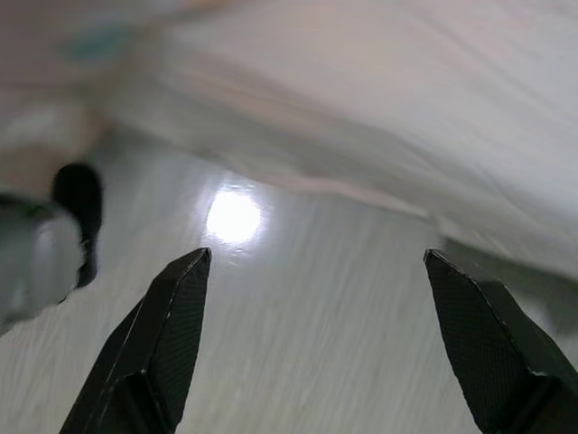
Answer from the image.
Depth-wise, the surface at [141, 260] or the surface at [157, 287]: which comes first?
surface at [157, 287]
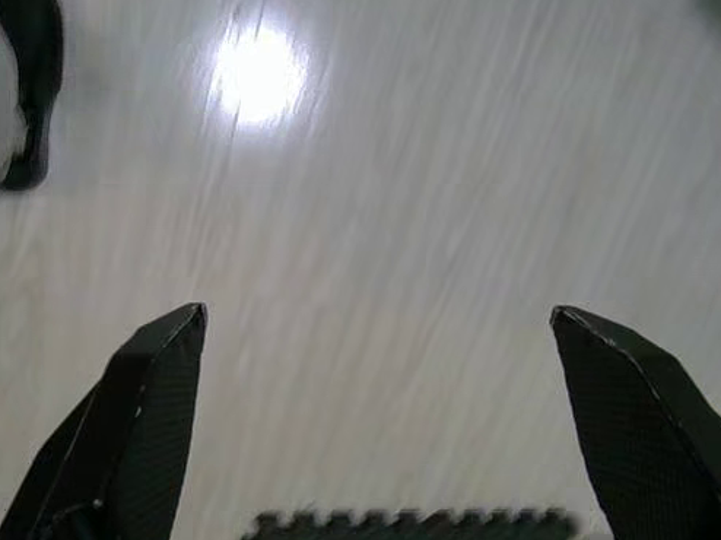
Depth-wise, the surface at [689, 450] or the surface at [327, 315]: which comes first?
surface at [689, 450]
